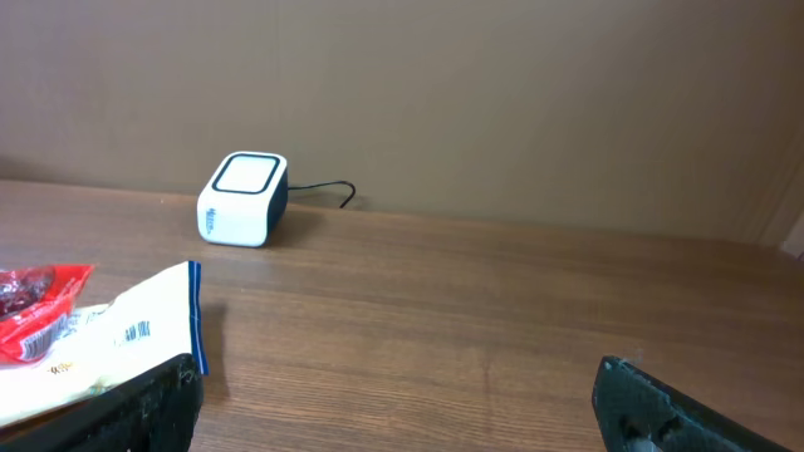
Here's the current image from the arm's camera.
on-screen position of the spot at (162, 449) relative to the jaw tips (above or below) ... below
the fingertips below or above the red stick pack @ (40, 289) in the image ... below
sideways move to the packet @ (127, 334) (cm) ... 19.5 to the left
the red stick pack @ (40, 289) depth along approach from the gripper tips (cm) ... 18.8
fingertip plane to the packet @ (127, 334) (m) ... 0.158
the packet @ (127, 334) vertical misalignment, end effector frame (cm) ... 12.1 down
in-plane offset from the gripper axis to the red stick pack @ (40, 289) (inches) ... 10.9 to the left and 4.0 down
